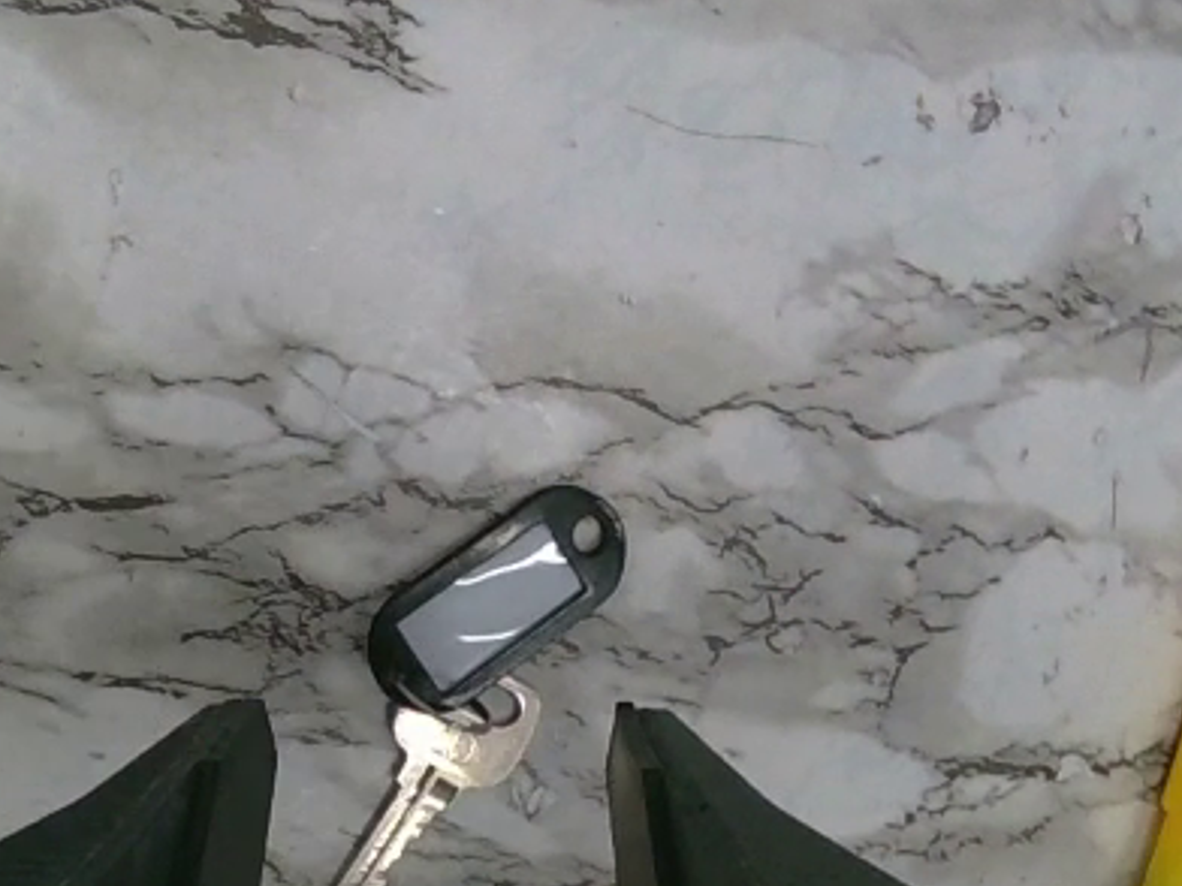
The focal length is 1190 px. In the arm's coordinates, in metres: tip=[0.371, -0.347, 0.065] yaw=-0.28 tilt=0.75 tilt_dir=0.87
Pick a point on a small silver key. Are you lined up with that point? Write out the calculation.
Small silver key: at (453, 757)
Spot straight below the gripper: (349, 646)
Offset right in the picture ≈ 0.017 m
Offset up in the picture ≈ -0.021 m
Picture right, in the arm's axes = (cos(yaw), sin(yaw)) = (cos(-0.28), sin(-0.28)) = (0.961, -0.276)
Picture up, in the arm's axes = (-sin(yaw), cos(yaw)) = (0.276, 0.961)
Move = offset right * picture right + offset up * picture up = 0.017 * (0.961, -0.276) + (-0.021) * (0.276, 0.961) = (0.011, -0.025) m
New position = tip + move = (0.371, -0.347) + (0.011, -0.025) = (0.382, -0.372) m
Distance to move = sqrt(0.011^2 + (-0.025)^2) = 0.027 m
Lined up (within 0.02 m)? 0.027 >= 0.02, so no
